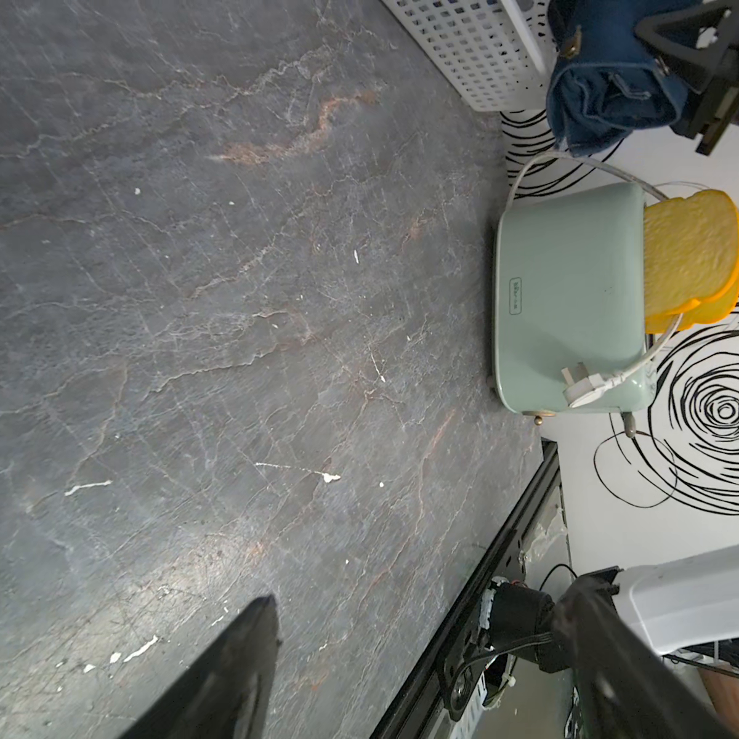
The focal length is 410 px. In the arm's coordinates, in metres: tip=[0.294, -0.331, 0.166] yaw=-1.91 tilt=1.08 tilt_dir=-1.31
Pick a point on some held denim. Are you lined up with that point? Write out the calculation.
Held denim: at (603, 96)
Where the gripper would land, going straight down: (128, 510)
Gap right in the image ≈ 0.309 m
Gap up in the image ≈ 0.298 m
Image right, in the arm's axes = (cos(yaw), sin(yaw)) = (cos(-1.91), sin(-1.91)) = (-0.333, -0.943)
Image up, in the arm's axes = (-sin(yaw), cos(yaw)) = (0.943, -0.333)
Move = gap right × image right + gap up × image up = 0.309 × (-0.333, -0.943) + 0.298 × (0.943, -0.333) = (0.178, -0.391) m
Target = tip + move = (0.294, -0.331) + (0.178, -0.391) = (0.472, -0.722) m
Distance to move = √(0.178² + (-0.391)²) = 0.430 m
Lined up (within 0.02 m)? 0.430 ≥ 0.02, so no
